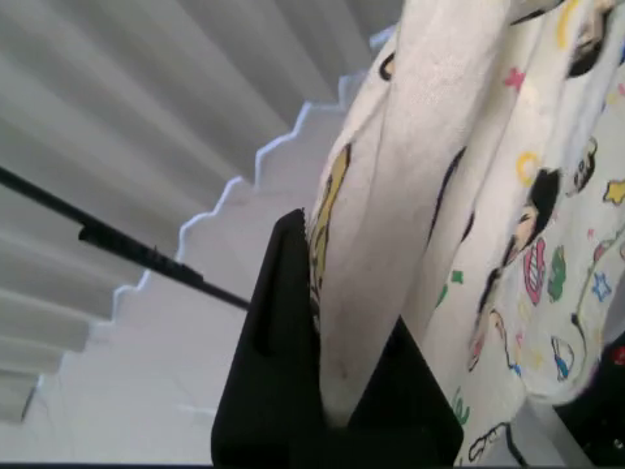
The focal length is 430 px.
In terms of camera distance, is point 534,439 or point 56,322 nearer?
point 534,439

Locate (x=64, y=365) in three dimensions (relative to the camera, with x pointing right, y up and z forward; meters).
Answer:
(-0.985, -0.521, 1.586)

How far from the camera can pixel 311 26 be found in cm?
130.0

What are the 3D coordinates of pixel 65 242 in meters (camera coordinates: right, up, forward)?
(-0.815, -0.028, 1.324)

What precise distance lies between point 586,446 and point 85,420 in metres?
1.483

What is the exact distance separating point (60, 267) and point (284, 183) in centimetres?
82.5

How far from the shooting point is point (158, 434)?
1.284m

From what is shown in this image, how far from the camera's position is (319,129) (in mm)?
1504

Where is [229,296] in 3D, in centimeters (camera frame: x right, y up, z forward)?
(-18.5, -13.8, 93.0)

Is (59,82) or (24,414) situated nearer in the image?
(59,82)

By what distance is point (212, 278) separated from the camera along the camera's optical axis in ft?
4.762

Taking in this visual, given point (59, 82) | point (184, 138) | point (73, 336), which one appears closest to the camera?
point (59, 82)

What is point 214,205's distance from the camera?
158.0 centimetres

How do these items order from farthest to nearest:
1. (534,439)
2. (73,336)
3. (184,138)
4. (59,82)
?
(73,336), (184,138), (59,82), (534,439)

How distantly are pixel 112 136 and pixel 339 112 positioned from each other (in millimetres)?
752

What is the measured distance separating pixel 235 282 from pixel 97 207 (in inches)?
19.94

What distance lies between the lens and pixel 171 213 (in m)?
1.505

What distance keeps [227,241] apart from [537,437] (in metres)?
1.070

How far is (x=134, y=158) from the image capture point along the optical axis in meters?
1.283

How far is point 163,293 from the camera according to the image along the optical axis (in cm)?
151.1

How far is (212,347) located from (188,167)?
23.90 inches

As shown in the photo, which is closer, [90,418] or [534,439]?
[534,439]

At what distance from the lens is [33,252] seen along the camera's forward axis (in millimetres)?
1274
